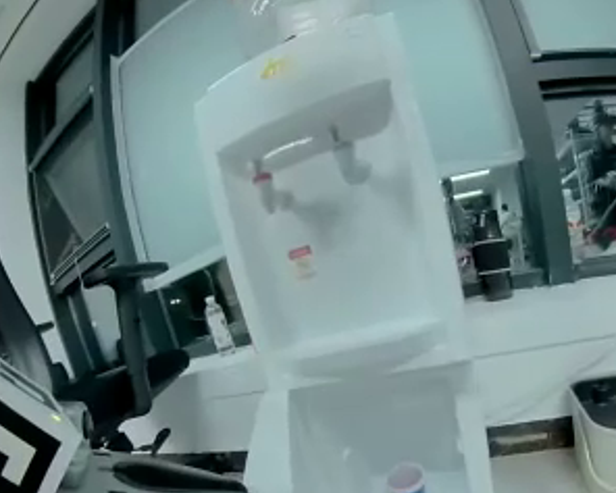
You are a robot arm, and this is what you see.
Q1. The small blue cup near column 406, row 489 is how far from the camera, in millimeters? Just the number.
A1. 408

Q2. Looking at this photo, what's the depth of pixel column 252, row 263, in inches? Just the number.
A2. 17.7

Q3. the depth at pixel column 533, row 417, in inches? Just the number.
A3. 19.9

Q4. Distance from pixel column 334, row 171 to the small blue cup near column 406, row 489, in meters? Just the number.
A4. 0.520

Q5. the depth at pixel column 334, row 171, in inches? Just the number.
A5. 16.4

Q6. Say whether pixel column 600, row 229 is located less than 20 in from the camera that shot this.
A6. no

